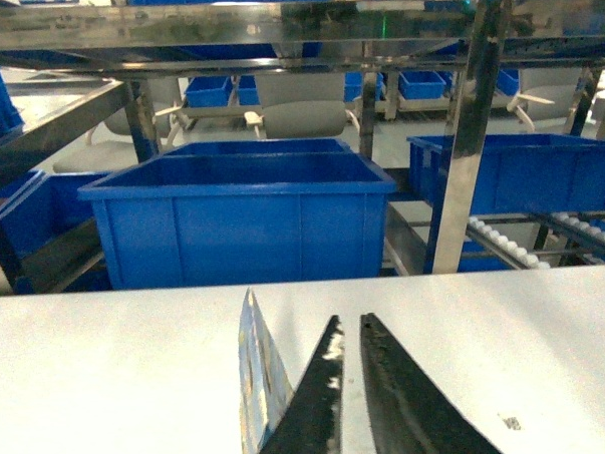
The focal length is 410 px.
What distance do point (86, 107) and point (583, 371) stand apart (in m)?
1.01

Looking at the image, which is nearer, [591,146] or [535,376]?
[535,376]

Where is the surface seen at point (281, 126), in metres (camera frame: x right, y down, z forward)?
(-0.089, -0.424, 1.721)

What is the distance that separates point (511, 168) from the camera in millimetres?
943

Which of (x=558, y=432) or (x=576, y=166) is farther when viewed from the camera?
(x=576, y=166)

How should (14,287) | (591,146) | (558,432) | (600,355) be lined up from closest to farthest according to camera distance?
(558,432), (600,355), (14,287), (591,146)

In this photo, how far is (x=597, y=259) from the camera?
83.9 centimetres

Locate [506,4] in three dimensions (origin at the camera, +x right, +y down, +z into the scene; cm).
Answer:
(21.1, -23.1, 41.5)

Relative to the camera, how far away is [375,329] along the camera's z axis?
0.09m

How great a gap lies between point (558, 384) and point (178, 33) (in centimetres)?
54.6

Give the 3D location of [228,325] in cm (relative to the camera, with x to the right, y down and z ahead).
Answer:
(-9.4, 12.5, 51.1)

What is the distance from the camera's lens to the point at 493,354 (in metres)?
0.45

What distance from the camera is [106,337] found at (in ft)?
1.64

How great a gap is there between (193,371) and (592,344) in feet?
1.52

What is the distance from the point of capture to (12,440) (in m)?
0.38

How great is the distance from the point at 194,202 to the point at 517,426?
49.0 cm

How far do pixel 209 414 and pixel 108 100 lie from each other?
86.6cm

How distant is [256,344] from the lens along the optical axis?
0.29 m

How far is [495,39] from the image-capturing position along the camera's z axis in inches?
16.99

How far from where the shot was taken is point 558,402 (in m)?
0.39

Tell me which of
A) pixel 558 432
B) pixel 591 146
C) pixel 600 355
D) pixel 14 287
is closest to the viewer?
pixel 558 432

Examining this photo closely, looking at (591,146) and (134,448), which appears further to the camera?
(591,146)
